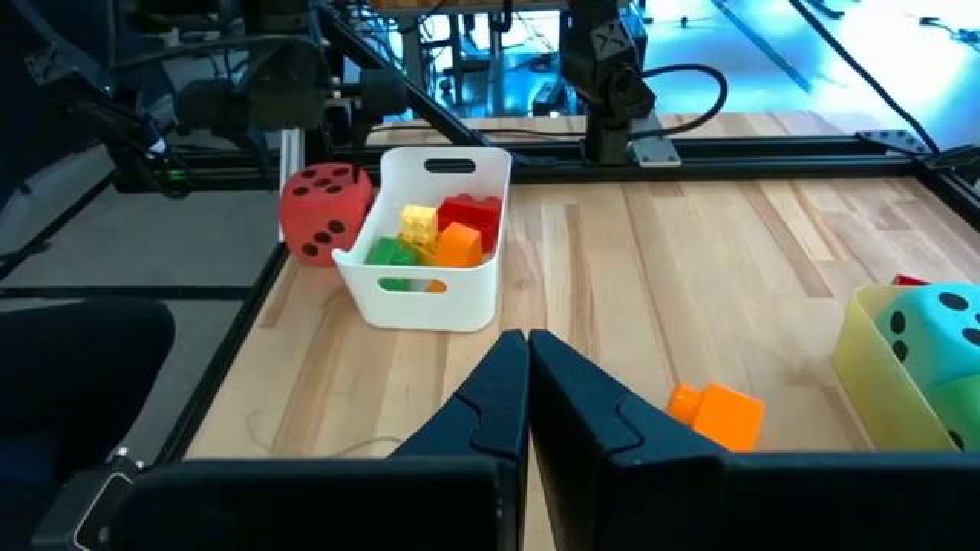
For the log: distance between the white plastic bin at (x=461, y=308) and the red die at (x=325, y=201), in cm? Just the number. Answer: 16.9
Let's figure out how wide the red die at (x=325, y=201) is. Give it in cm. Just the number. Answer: 7.9
